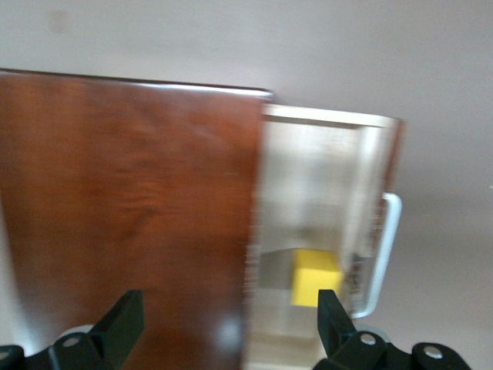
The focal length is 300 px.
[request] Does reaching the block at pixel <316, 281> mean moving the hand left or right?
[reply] Right
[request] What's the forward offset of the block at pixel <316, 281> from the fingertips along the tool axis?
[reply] 17.3 cm
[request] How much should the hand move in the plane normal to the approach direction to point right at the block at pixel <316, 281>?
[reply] 8.8 cm right, then 6.0 cm down
